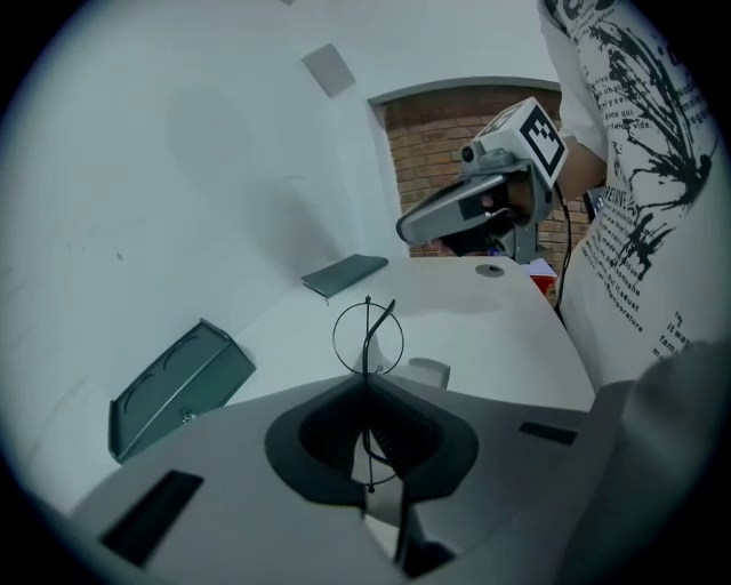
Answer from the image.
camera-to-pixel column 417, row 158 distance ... 781 millimetres
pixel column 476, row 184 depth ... 126 millimetres
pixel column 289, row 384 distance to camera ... 218 millimetres
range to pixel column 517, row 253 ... 155 millimetres
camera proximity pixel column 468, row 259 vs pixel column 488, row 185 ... pixel column 488, row 185
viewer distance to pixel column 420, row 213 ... 148 millimetres
